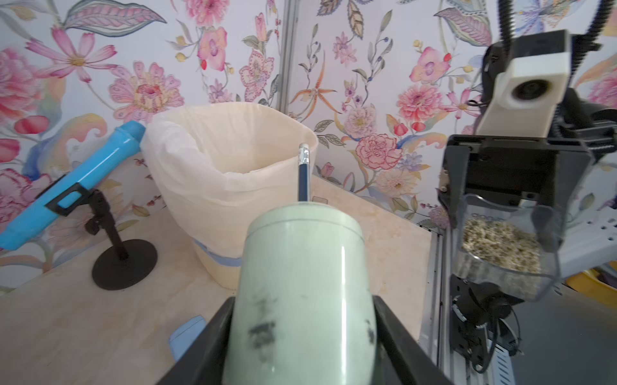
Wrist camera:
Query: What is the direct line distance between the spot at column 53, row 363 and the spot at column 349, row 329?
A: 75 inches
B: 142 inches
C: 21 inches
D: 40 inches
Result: C
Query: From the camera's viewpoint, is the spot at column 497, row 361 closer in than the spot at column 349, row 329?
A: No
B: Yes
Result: A
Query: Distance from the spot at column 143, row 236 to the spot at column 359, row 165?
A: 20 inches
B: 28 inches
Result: B
